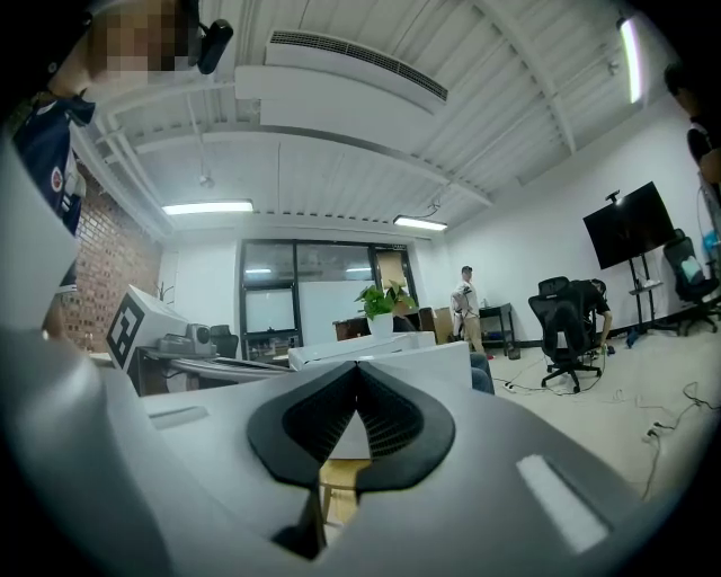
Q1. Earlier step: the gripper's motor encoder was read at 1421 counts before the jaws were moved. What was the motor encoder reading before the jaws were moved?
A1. 1421 counts

Q2. in the picture how much farther away pixel (492,353) is than the point at (434,366)
[m] Leave out the unit.
A2. 2.15

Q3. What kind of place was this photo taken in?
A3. It looks like an indoor office or workshop with white walls and a pale floor.

Q4. Camera-to-pixel (248,296) range? [m] Leave out the unit.
A4. 2.52

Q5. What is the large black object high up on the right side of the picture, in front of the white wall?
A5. It is a flat screen on a stand.

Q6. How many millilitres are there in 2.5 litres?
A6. There are 2500 millilitres in 2.5 litres.

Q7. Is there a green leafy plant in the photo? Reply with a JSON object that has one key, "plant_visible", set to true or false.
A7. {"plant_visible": true}

